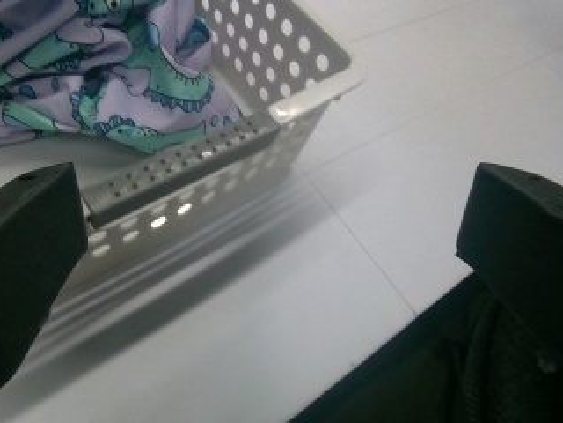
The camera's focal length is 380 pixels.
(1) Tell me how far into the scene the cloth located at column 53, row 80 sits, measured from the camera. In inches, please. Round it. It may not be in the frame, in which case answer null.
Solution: Approximately 7in.
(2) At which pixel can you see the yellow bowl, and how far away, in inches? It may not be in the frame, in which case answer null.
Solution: null
